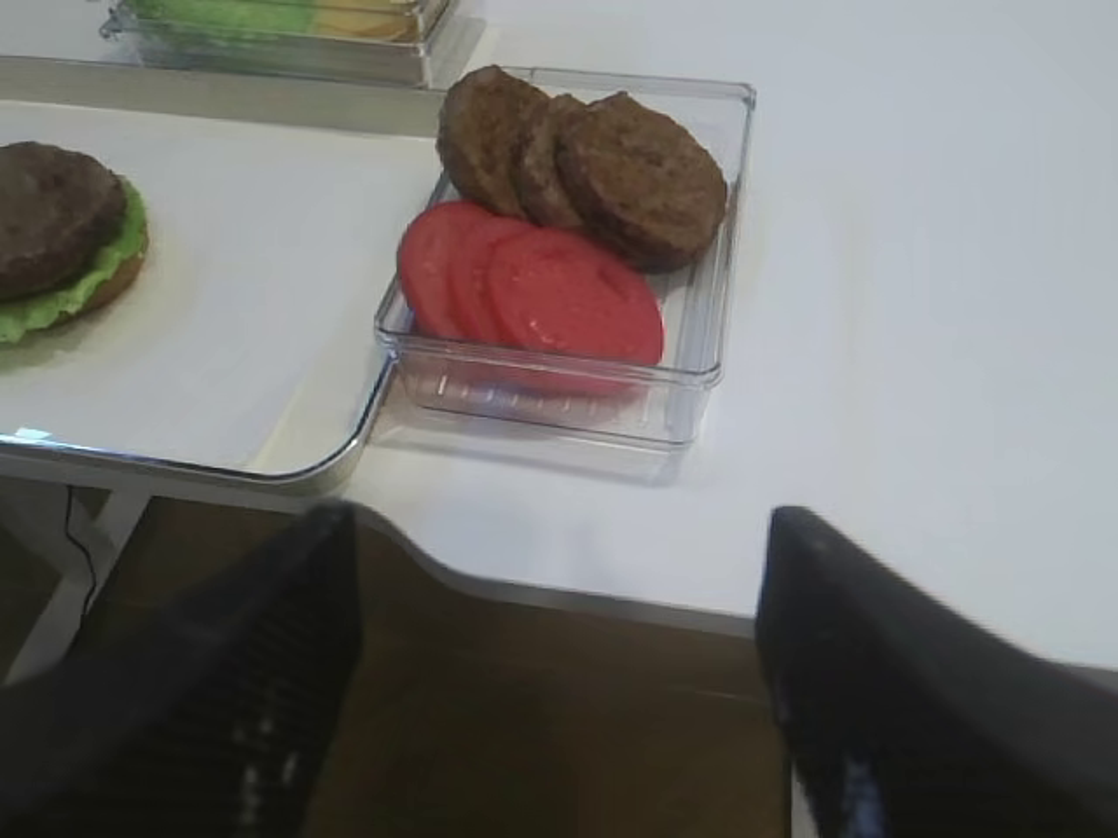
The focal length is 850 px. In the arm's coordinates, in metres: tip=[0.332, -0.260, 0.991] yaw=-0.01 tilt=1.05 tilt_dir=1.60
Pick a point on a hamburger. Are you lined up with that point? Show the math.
Hamburger: at (72, 217)
Where the gripper would land if lowered straight down: (596, 834)
Offset right in the image: about -0.225 m
Offset up in the image: about 0.241 m
Image right, in the arm's axes = (cos(yaw), sin(yaw)) = (cos(-0.01), sin(-0.01)) = (1.000, -0.010)
Image up, in the arm's axes = (-sin(yaw), cos(yaw)) = (0.010, 1.000)
Move = offset right * image right + offset up * image up = -0.225 * (1.000, -0.010) + 0.241 * (0.010, 1.000) = (-0.223, 0.243) m
Target = tip + move = (0.332, -0.260) + (-0.223, 0.243) = (0.109, -0.017) m
Distance to move = sqrt((-0.223)^2 + 0.243^2) = 0.330 m
Lined up (within 0.02 m)? 0.330 >= 0.02, so no
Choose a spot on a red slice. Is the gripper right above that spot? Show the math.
Red slice: at (432, 240)
Where the gripper would land if lowered straight down: (596, 834)
Offset right in the image: about -0.061 m
Offset up in the image: about 0.209 m
Image right, in the arm's axes = (cos(yaw), sin(yaw)) = (cos(-0.01), sin(-0.01)) = (1.000, -0.010)
Image up, in the arm's axes = (-sin(yaw), cos(yaw)) = (0.010, 1.000)
Move = offset right * image right + offset up * image up = -0.061 * (1.000, -0.010) + 0.209 * (0.010, 1.000) = (-0.059, 0.210) m
Target = tip + move = (0.332, -0.260) + (-0.059, 0.210) = (0.273, -0.050) m
Distance to move = sqrt((-0.059)^2 + 0.210^2) = 0.218 m
Lined up (within 0.02 m)? 0.218 >= 0.02, so no
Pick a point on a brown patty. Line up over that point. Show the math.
Brown patty: at (647, 187)
Where the gripper would land if lowered straight down: (596, 834)
Offset right in the image: about 0.030 m
Offset up in the image: about 0.260 m
Image right, in the arm's axes = (cos(yaw), sin(yaw)) = (cos(-0.01), sin(-0.01)) = (1.000, -0.010)
Image up, in the arm's axes = (-sin(yaw), cos(yaw)) = (0.010, 1.000)
Move = offset right * image right + offset up * image up = 0.030 * (1.000, -0.010) + 0.260 * (0.010, 1.000) = (0.033, 0.260) m
Target = tip + move = (0.332, -0.260) + (0.033, 0.260) = (0.365, 0.000) m
Distance to move = sqrt(0.033^2 + 0.260^2) = 0.262 m
Lined up already (within 0.02 m)? 0.262 >= 0.02, so no
